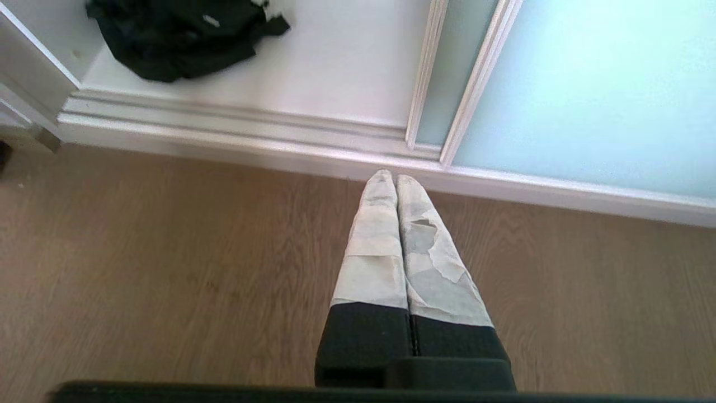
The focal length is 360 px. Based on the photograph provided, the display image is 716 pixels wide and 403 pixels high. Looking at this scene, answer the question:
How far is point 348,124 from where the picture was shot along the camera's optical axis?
0.776 metres

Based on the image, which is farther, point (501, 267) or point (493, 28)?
point (501, 267)

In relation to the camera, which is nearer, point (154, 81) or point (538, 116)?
point (538, 116)

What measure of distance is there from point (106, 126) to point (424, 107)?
67.2cm

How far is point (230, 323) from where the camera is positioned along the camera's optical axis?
0.675m

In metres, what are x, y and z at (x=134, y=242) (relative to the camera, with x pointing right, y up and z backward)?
(-0.466, -0.078, -0.731)

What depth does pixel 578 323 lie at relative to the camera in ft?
2.332

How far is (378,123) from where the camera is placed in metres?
0.776

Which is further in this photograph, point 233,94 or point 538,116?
point 233,94

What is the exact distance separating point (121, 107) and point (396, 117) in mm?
605

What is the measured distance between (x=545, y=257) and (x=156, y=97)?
3.005 ft

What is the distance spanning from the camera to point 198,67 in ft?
2.438

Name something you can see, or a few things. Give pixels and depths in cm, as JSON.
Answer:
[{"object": "floor track", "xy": [234, 121], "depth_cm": 76.8}]

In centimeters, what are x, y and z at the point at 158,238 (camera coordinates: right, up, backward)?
(-41.8, -7.0, -73.7)

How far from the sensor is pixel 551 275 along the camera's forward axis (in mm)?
743

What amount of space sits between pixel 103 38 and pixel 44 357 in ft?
2.285

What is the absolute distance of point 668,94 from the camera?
1.556 ft

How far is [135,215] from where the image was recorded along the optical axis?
754 millimetres
